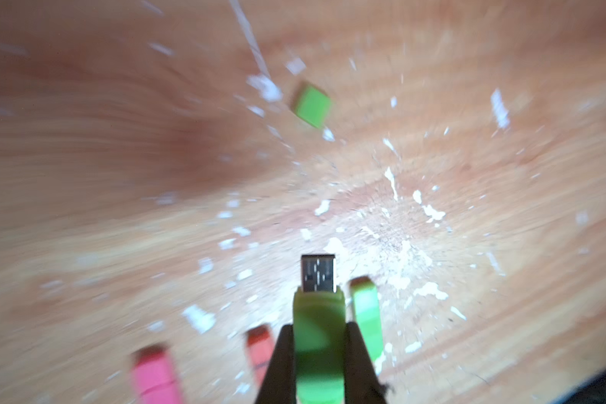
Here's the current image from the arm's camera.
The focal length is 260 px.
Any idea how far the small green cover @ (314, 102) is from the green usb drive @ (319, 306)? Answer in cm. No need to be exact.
Roughly 11 cm.
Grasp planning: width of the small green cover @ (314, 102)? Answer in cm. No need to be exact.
Roughly 2 cm.
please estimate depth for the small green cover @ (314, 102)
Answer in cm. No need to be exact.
Roughly 16 cm.
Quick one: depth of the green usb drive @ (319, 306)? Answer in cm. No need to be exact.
Roughly 9 cm.
